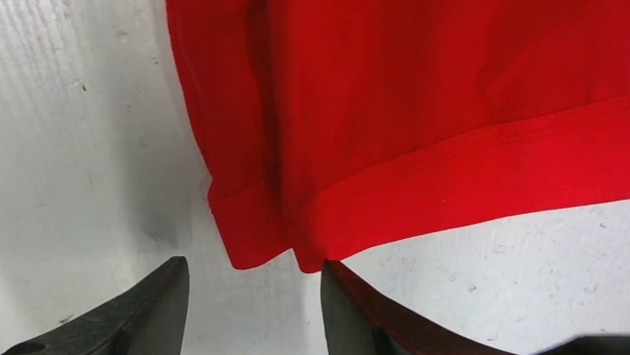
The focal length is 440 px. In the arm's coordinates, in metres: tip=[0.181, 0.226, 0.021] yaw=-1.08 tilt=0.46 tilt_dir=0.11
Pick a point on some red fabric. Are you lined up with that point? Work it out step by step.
Red fabric: pixel (420, 102)
Spot straight below the gripper: (247, 249)
Error right in the picture ≈ 0.059 m
Error up in the picture ≈ 0.051 m
Picture right, in the arm's axes = (cos(yaw), sin(yaw)) = (cos(-1.08), sin(-1.08)) = (0.471, -0.882)
Picture up, in the arm's axes = (-sin(yaw), cos(yaw)) = (0.882, 0.471)
Move = error right × picture right + error up × picture up = 0.059 × (0.471, -0.882) + 0.051 × (0.882, 0.471) = (0.073, -0.028) m
Goal = tip + move = (0.181, 0.226) + (0.073, -0.028) = (0.254, 0.198) m
Length of the move = √(0.073² + (-0.028)²) = 0.078 m
Lined up (within 0.02 m)? 0.078 ≥ 0.02, so no
